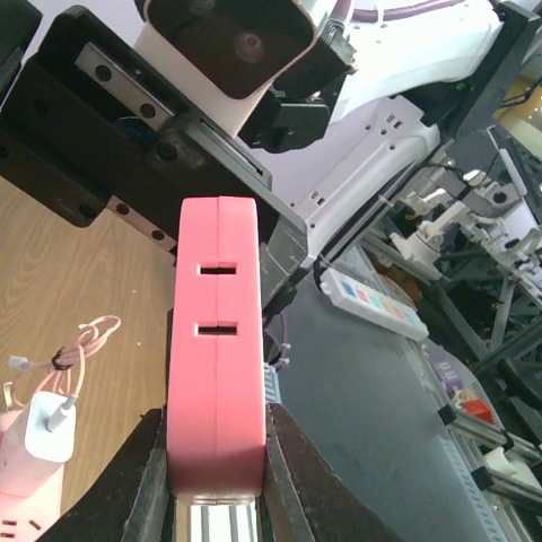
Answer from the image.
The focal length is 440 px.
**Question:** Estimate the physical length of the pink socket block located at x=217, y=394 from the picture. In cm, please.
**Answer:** 5.9

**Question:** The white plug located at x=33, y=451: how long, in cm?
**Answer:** 6.4

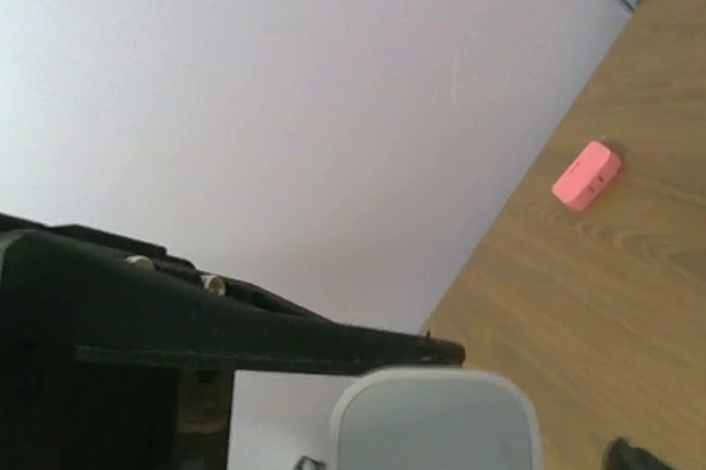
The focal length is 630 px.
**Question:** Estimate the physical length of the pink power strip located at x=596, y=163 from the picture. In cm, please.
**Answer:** 6.4

